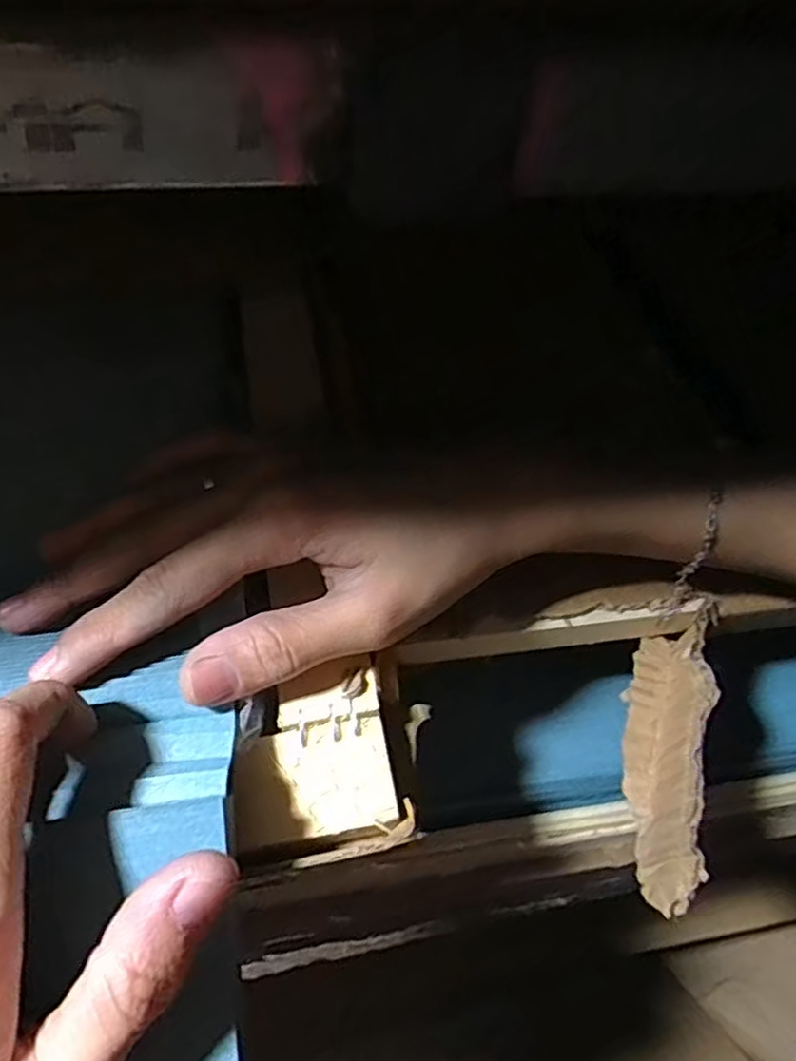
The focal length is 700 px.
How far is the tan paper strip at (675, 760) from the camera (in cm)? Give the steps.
Edges: (699, 609), (685, 912)
True size ≈ 10.7 cm
Size in the image = √((699 − 685)² + (912 − 609)²) = 303 px
Depth = focal length × true size / size in the image = 700 × 10.7 / 303 = 24.7 cm
